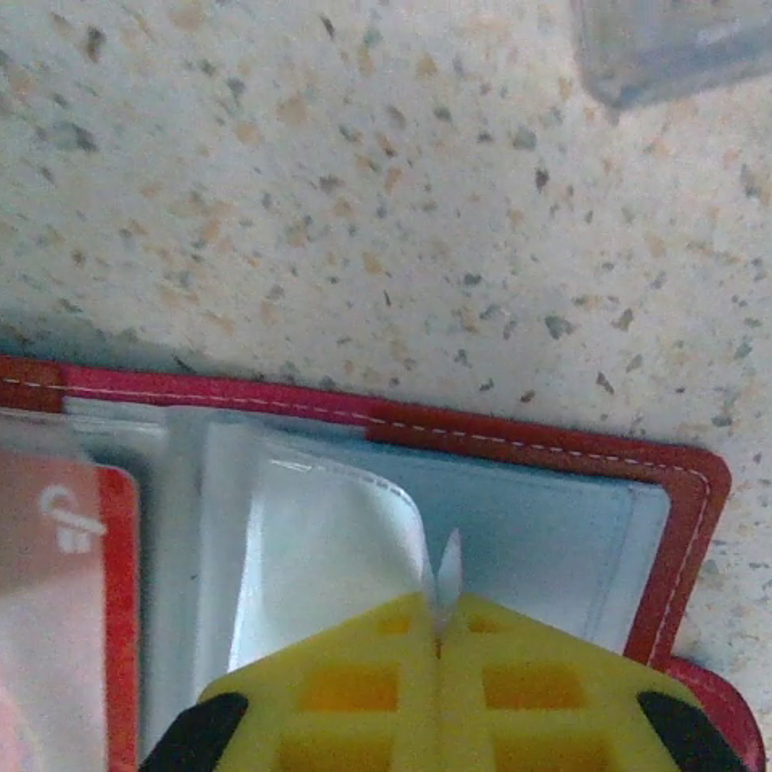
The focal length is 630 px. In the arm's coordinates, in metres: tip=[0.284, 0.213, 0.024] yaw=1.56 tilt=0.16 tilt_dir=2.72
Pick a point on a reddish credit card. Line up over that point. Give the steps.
Reddish credit card: at (26, 542)
Spot straight below the gripper: (435, 589)
Offset right in the picture ≈ -0.058 m
Offset up in the picture ≈ 0.014 m
Picture right, in the arm's axes = (cos(yaw), sin(yaw)) = (cos(1.56), sin(1.56)) = (0.011, 1.000)
Picture up, in the arm's axes = (-sin(yaw), cos(yaw)) = (-1.000, 0.011)
Move = offset right × picture right + offset up × picture up = -0.058 × (0.011, 1.000) + 0.014 × (-1.000, 0.011) = (-0.015, -0.058) m
New position = tip + move = (0.284, 0.213) + (-0.015, -0.058) = (0.269, 0.155) m
Distance to move = √((-0.015)² + (-0.058)²) = 0.060 m
Lined up already (within 0.02 m)? 0.060 ≥ 0.02, so no
